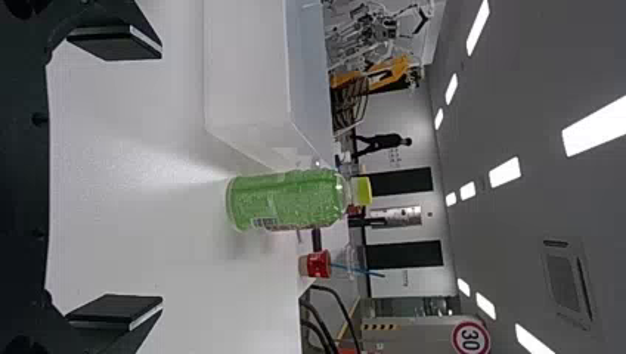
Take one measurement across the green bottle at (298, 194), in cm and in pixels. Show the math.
Physical span ≈ 6.7 cm
Edges: (296, 170), (301, 227)
Apparent span = √((301 - 296)² + (227 - 170)²) = 57 px
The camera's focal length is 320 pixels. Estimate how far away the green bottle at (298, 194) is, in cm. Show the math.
Distance = focal length · physical span / apparent span = 320 · 6.7 / 57 = 37.6 cm
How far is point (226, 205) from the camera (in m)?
0.385
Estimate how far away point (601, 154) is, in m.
2.389
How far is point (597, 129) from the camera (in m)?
2.391
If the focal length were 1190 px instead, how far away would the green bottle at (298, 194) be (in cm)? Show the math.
Distance = focal length · physical span / apparent span = 1190 · 6.7 / 57 = 139.9 cm
